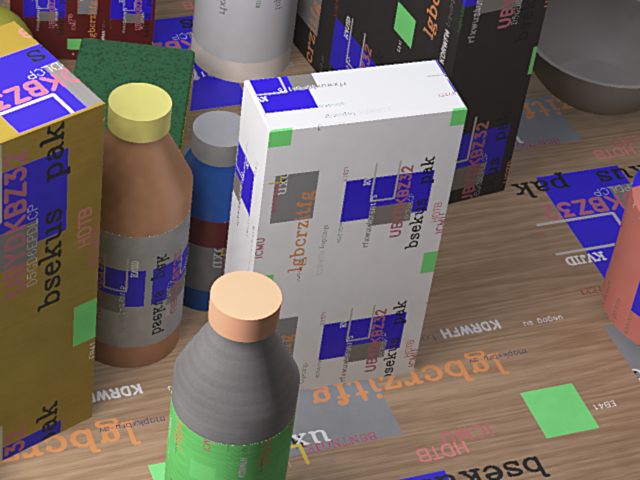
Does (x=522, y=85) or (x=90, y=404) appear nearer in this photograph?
(x=90, y=404)

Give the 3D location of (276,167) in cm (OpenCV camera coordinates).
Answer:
(-2.0, -3.3, 83.2)

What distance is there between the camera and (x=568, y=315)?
1008 mm

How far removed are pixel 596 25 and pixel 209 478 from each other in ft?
1.698

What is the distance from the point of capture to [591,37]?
3.915ft

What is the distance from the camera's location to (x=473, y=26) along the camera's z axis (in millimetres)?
981

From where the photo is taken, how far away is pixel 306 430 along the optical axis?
92.1cm

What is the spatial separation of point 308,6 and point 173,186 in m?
0.297

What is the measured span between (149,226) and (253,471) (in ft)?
0.475

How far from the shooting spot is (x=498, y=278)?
102.5 centimetres

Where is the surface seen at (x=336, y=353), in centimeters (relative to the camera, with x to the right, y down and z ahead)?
(0.8, 5.8, 93.1)

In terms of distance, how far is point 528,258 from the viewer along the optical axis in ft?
3.415

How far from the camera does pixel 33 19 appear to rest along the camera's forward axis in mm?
1111

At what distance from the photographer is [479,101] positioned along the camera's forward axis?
102.3 centimetres

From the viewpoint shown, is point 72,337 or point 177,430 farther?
point 72,337

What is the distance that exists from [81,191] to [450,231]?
306 millimetres

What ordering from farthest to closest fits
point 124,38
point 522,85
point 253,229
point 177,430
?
1. point 124,38
2. point 522,85
3. point 253,229
4. point 177,430

